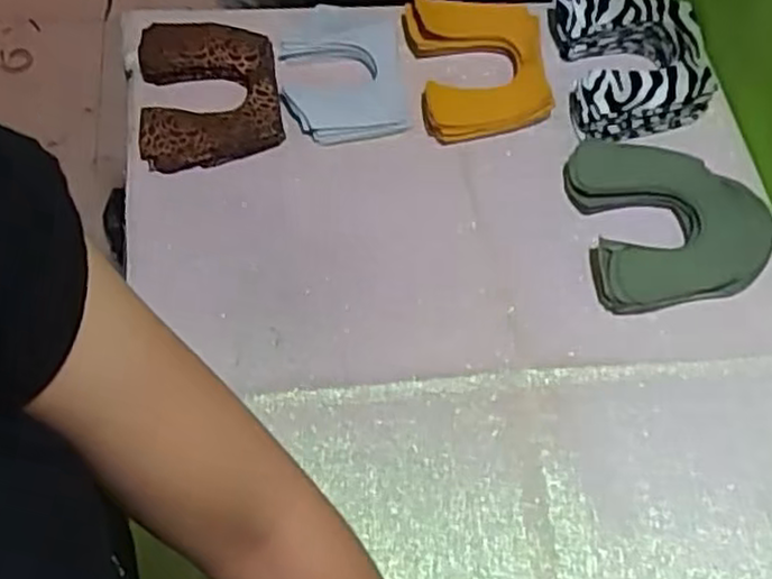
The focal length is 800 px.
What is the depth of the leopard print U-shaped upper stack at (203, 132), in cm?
77.0
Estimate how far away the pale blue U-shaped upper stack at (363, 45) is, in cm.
78.7
